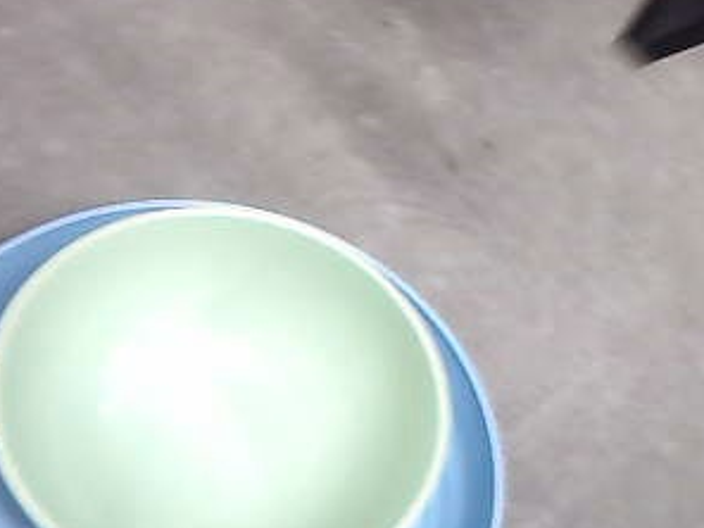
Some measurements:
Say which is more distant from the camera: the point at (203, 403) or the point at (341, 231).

the point at (341, 231)

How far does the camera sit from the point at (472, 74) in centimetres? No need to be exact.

53 centimeters

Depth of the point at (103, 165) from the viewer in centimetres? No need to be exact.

44 centimeters

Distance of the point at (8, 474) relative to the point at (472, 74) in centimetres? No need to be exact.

30 centimeters

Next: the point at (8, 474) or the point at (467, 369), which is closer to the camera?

the point at (8, 474)

